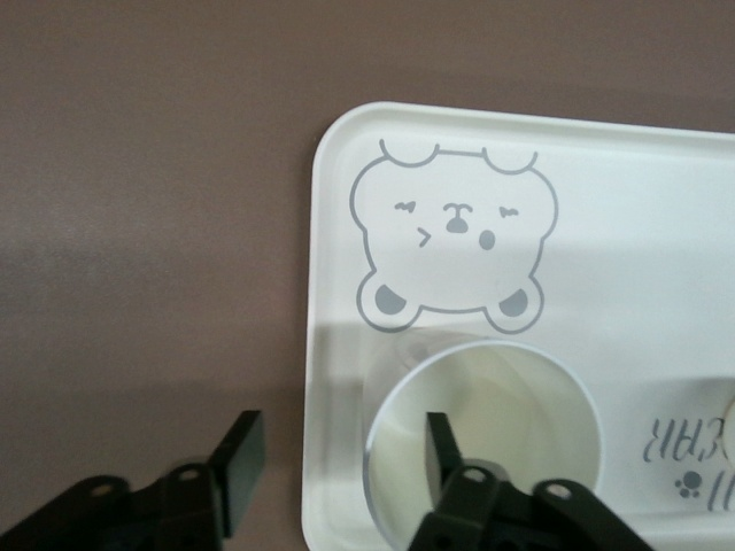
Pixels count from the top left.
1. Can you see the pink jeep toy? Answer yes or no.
No.
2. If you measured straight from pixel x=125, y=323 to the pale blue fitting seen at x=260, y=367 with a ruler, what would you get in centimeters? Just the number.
Not found.
